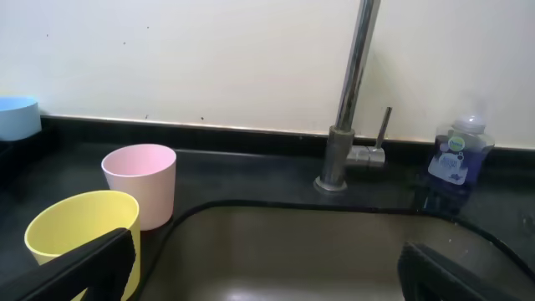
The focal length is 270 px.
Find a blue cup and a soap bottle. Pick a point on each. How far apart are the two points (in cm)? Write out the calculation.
Blue cup: at (19, 109), depth ≈ 40.2 cm
Soap bottle: at (463, 143), depth ≈ 42.3 cm
Offset in the image plane ≈ 67.3 cm
Depth offset = 42.3 - 40.2 = 2.1 cm
Straight-line distance = sqrt(offset in the image plane^2 + depth offset^2) = sqrt(67.3^2 + 2.1^2) = 67.3 cm
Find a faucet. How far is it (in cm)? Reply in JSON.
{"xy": [344, 155], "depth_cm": 39.8}
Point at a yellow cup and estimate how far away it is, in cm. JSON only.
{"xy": [95, 212], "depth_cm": 24.6}
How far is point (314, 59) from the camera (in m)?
0.44
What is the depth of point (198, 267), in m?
0.37
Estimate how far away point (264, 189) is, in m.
0.41
